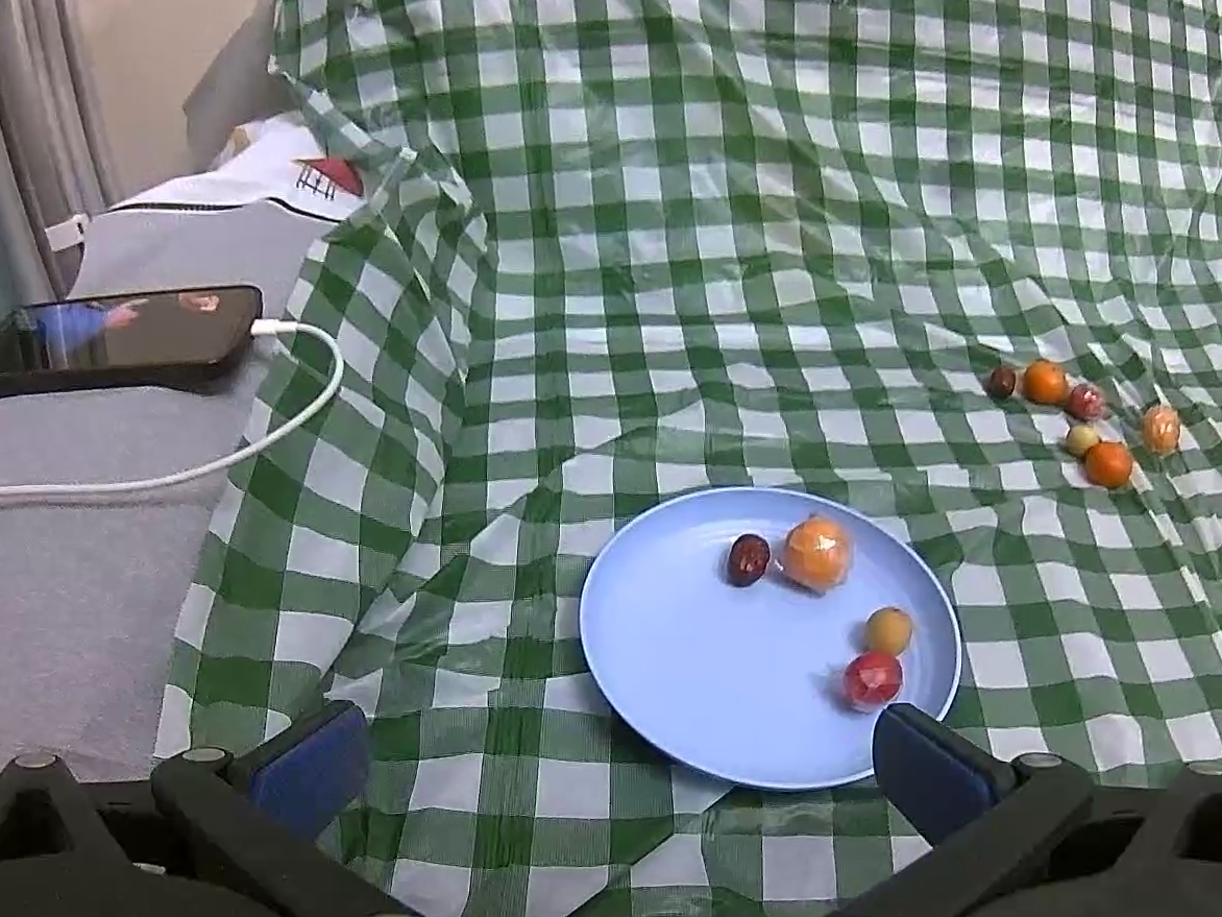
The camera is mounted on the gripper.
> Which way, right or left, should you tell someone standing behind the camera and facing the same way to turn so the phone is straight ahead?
left
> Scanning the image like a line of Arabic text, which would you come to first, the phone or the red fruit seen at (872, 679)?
the red fruit
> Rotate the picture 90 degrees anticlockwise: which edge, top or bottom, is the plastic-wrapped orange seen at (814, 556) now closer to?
top
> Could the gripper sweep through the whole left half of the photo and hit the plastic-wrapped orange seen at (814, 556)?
no
